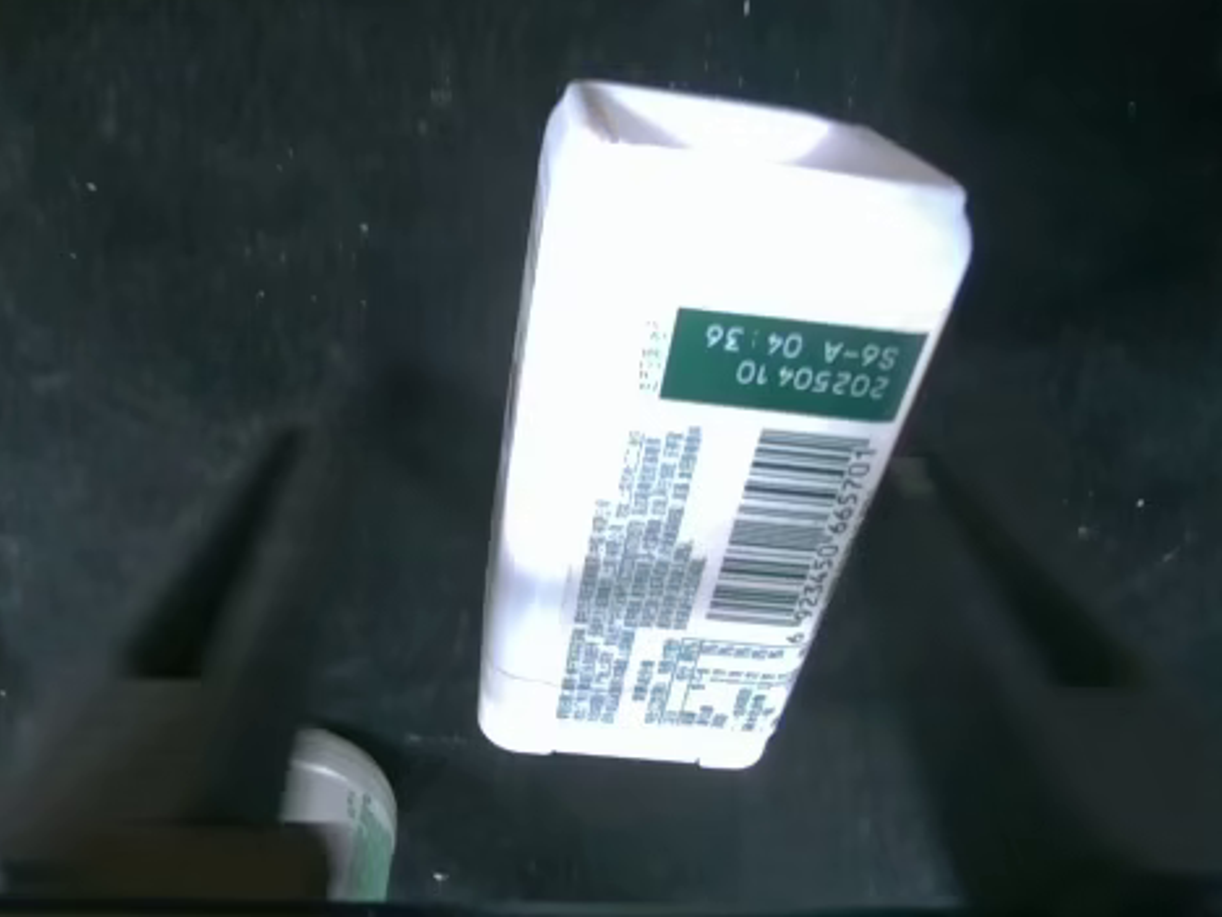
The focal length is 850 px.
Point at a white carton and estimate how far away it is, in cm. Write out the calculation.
Position in the image: (724, 421)
Edges: (506, 410), (889, 464)
Size in the image = √((889 − 506)² + (464 − 410)²) = 387 px
Actual size ≈ 4.0 cm
Depth = focal length × actual size / size in the image = 850 × 4.0 / 387 = 8.8 cm
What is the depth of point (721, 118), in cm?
8.6
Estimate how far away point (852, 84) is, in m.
0.104
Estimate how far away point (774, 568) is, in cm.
9.5
